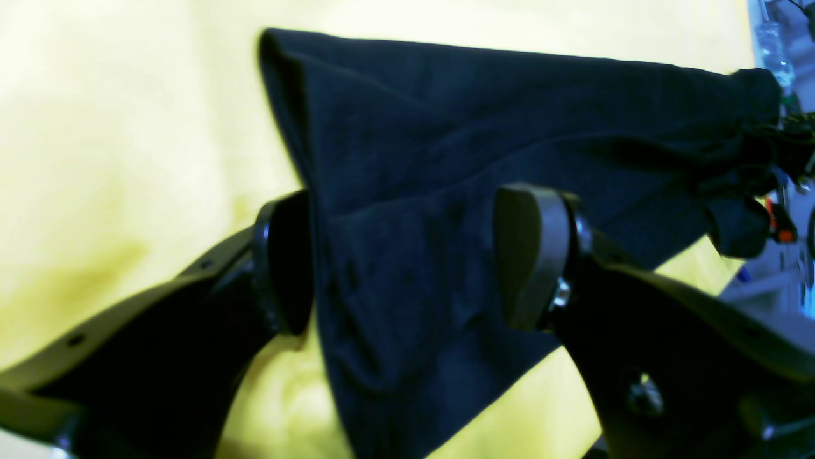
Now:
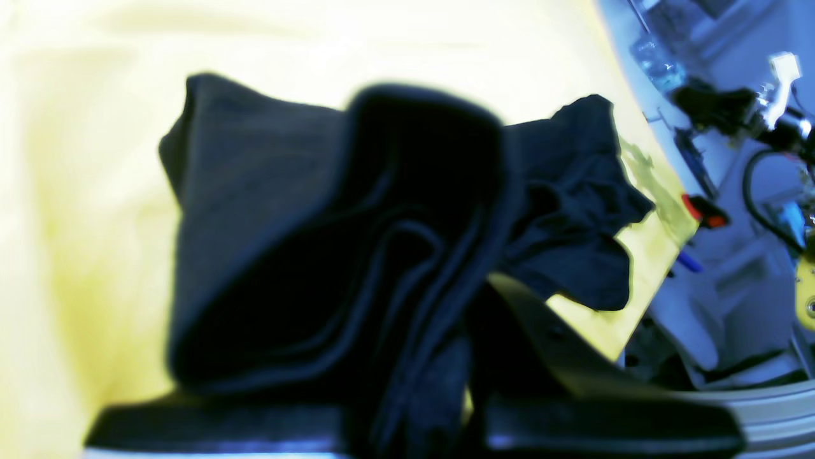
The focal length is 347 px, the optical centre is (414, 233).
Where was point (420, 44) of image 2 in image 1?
out of view
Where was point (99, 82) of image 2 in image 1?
out of view
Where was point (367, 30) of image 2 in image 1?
out of view
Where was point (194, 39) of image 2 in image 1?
out of view
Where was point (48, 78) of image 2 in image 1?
out of view
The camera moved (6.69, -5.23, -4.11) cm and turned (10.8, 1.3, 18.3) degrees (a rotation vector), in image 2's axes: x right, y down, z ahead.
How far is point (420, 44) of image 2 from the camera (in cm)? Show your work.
In image 1: out of view, so can't triangulate
Depth by eye ≈ 33.0 cm
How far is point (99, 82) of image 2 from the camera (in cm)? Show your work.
In image 1: out of view, so can't triangulate
Depth by eye ≈ 17.6 cm
